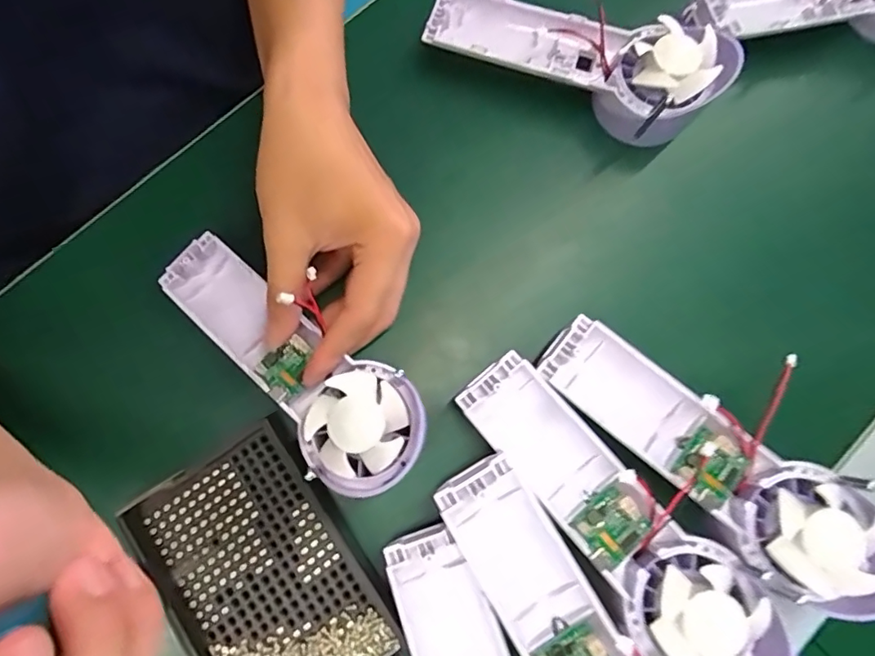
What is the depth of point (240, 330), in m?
0.25
